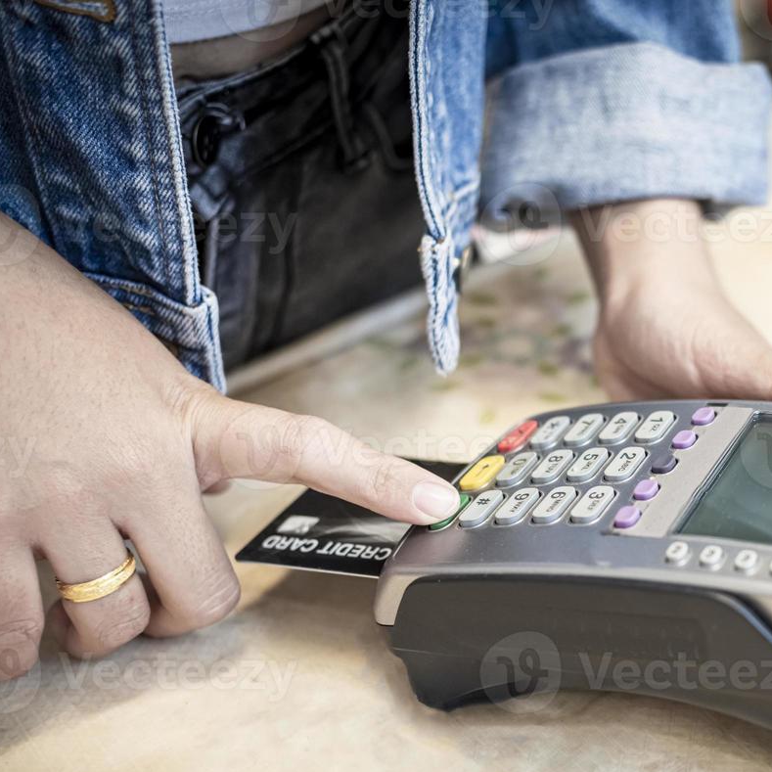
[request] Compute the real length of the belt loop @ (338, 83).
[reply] The object referred to as the belt loop @ (338, 83) is roughly 4.4 centimeters long.
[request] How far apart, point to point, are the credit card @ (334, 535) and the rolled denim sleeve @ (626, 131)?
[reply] The Euclidean distance from the credit card @ (334, 535) to the rolled denim sleeve @ (626, 131) measures 18.2 centimeters.
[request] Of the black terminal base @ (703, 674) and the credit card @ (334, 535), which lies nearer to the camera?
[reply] Of the black terminal base @ (703, 674) and the credit card @ (334, 535), nearest the camera position is the black terminal base.
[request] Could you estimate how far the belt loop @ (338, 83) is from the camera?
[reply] In this image, the depth of the belt loop @ (338, 83) is roughly 56.1 centimeters.
